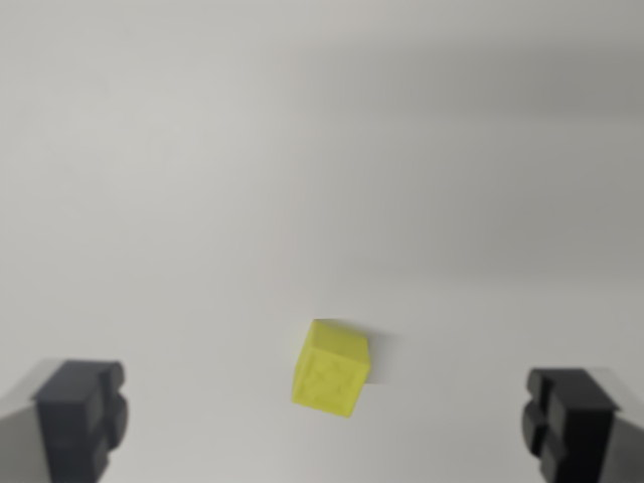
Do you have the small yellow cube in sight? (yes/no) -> yes
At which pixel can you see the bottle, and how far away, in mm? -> I can't see the bottle here.
